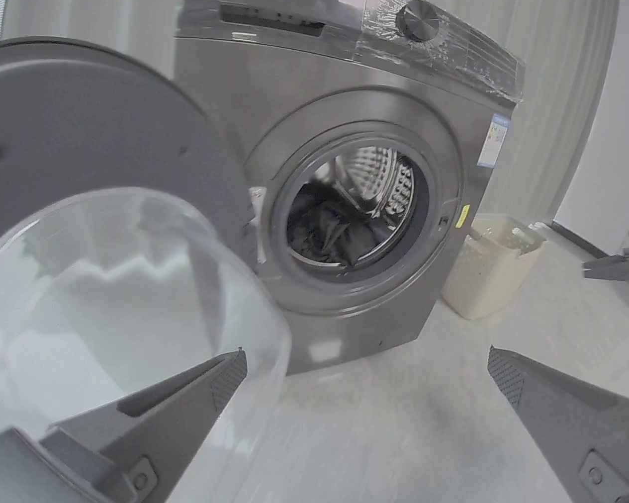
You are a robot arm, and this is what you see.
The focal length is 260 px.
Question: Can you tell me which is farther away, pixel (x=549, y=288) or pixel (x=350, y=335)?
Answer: pixel (x=549, y=288)

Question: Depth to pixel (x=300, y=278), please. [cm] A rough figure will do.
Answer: 47 centimeters

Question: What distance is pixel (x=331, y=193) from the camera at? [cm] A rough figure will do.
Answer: 70 centimeters

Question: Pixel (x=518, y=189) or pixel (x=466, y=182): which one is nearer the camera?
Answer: pixel (x=466, y=182)

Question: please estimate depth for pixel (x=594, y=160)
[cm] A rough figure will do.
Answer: 128 centimeters

